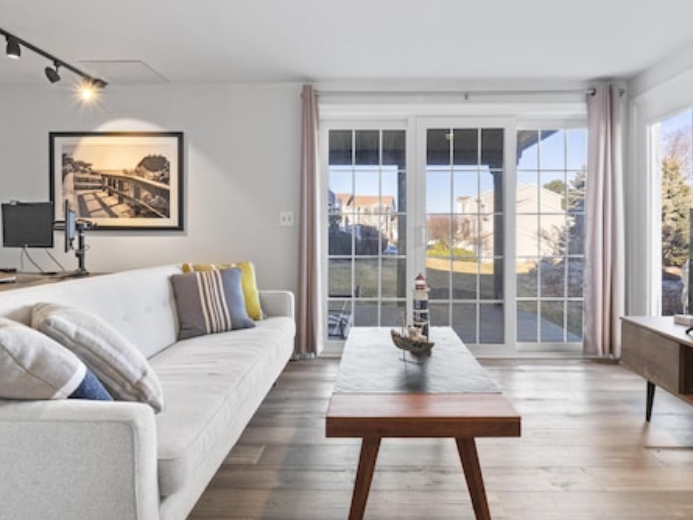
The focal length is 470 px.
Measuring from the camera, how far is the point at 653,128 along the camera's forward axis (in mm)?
3555

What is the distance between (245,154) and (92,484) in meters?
3.13

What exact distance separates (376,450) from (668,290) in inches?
122

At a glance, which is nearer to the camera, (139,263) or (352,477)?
(352,477)

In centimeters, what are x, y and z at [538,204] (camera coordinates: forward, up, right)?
(400, 49, 168)

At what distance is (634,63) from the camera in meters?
3.36

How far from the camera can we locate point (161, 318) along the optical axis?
2752 mm

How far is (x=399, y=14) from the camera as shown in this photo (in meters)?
2.67

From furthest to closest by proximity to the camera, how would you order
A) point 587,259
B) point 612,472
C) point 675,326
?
point 587,259 > point 675,326 > point 612,472

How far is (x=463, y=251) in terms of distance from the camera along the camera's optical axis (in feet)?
13.2

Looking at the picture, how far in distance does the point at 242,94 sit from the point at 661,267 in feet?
12.1

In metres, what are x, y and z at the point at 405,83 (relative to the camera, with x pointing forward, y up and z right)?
(3.84, 1.49, 0.50)

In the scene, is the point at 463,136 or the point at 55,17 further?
the point at 463,136

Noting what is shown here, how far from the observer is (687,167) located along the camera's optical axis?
10.5 feet

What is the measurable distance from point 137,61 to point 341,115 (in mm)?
1622

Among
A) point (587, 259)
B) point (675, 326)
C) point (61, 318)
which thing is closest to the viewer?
point (61, 318)

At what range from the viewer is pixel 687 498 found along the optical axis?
1883 millimetres

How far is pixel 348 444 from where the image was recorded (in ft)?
7.95

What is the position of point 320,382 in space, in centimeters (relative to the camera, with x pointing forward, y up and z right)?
(340, -86, -18)

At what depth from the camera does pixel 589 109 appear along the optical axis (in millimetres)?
3753

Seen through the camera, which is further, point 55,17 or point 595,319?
point 595,319

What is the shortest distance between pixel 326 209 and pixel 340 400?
2.55m

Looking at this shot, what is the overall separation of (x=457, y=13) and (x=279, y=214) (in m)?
2.12
